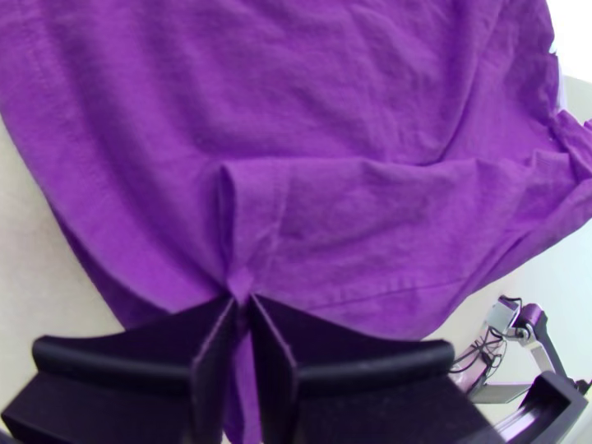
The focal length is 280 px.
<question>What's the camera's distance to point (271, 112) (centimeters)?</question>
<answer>9.8 cm</answer>
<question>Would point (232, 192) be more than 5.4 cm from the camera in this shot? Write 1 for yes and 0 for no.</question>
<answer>1</answer>
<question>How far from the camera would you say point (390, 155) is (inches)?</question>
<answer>5.3 in</answer>
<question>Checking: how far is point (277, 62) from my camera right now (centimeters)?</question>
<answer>9.3 cm</answer>
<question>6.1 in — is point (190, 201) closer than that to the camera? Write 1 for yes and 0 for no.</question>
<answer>1</answer>
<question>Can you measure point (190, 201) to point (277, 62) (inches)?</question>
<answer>2.4 in</answer>
